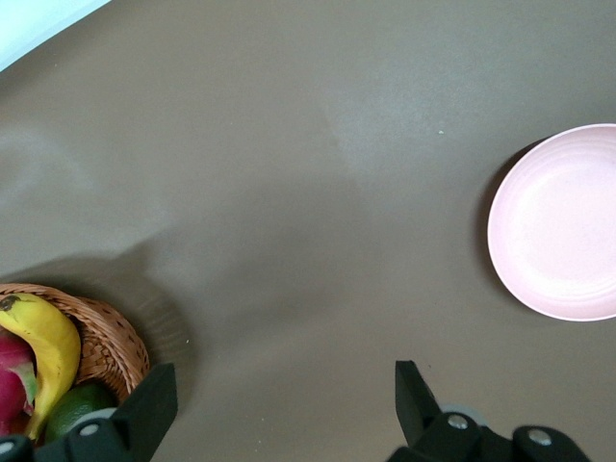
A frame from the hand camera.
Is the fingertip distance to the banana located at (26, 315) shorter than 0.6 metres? yes
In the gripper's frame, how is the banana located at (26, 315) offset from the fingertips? left: 0.244 metres, down: 0.034 metres, forward: 0.169 metres
